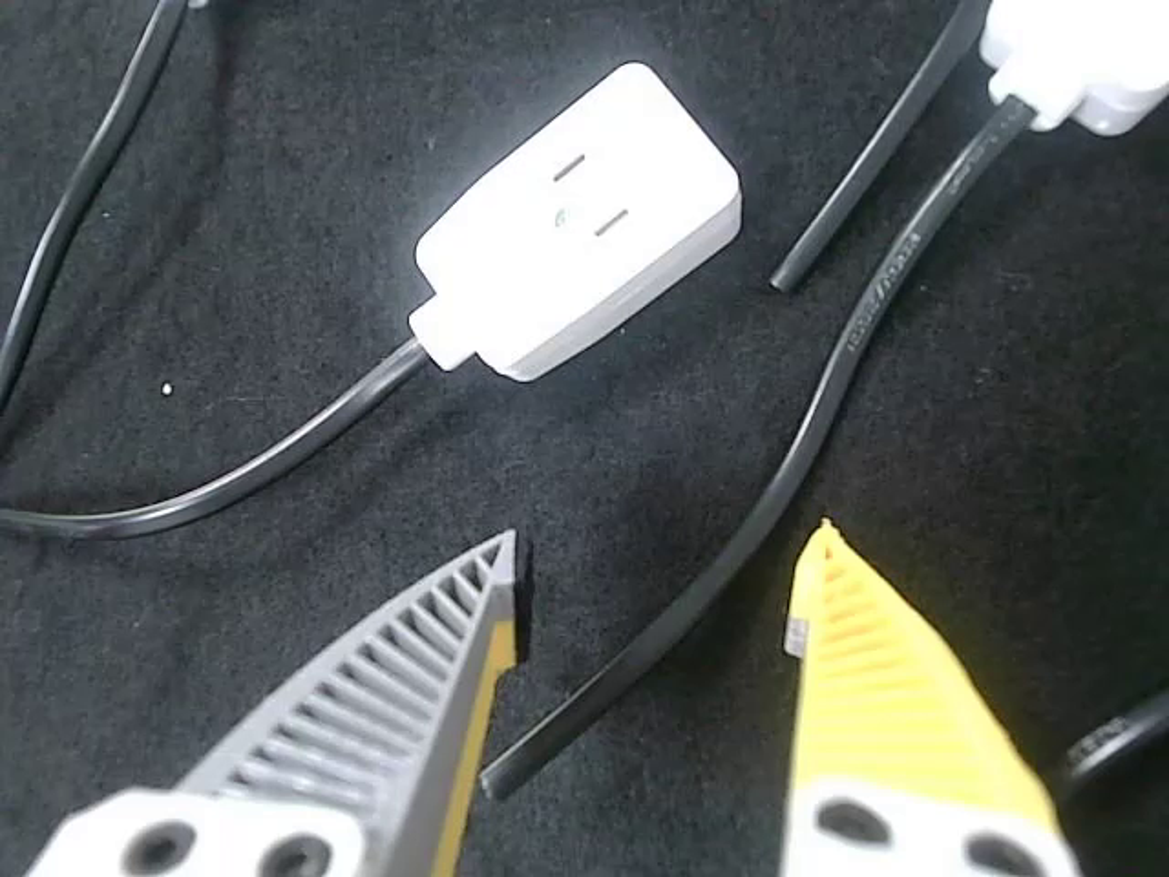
narrower than 7 cm, the outlet socket at pixel (x=576, y=221)? Reply YES or NO.
=> YES
For this image, determine the depth of the black counter at pixel (x=274, y=147). Reply in plain English.
=> From the lens, the black counter at pixel (x=274, y=147) is about 17.2 cm away.
Give an estimate of the overall length of the outlet socket at pixel (x=576, y=221). Reply in plain English.
=> The actual length of the outlet socket at pixel (x=576, y=221) is close to 5.6 cm.
